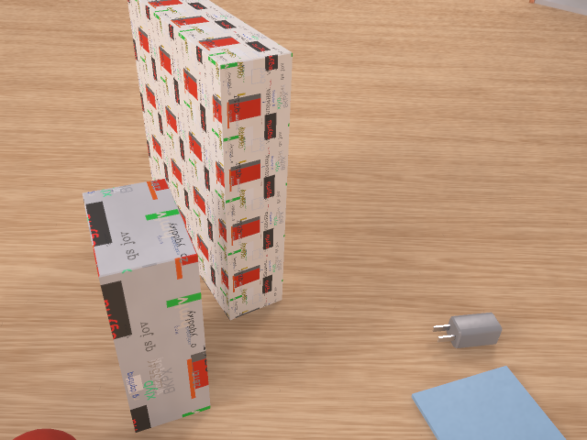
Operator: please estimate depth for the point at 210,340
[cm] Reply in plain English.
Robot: Its depth is about 50.2 centimetres.
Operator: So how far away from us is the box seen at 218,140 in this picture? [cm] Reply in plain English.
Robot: The camera is 41.1 centimetres from the box seen at 218,140.
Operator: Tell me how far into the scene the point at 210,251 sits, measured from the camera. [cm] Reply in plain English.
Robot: 51.3 centimetres or so.
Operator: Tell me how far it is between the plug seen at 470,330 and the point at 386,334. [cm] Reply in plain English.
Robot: Close to 7.7 centimetres.
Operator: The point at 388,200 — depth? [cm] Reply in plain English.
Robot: Around 70.0 centimetres.
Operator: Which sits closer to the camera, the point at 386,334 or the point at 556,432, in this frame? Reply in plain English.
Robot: Going with the point at 556,432.
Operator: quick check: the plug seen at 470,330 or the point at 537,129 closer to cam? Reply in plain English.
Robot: Closer: the plug seen at 470,330
